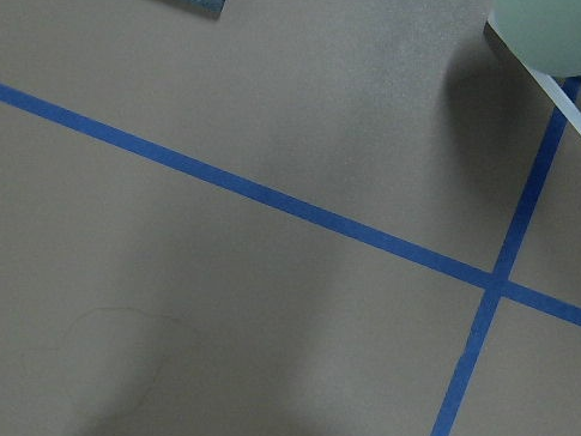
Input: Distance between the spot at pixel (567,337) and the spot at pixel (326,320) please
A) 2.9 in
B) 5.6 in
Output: B)
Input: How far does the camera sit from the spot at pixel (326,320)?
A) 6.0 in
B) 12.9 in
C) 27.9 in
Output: B)
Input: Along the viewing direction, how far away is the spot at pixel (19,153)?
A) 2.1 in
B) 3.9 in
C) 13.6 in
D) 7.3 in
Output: C)
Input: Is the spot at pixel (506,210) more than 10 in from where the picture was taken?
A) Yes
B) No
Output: A)
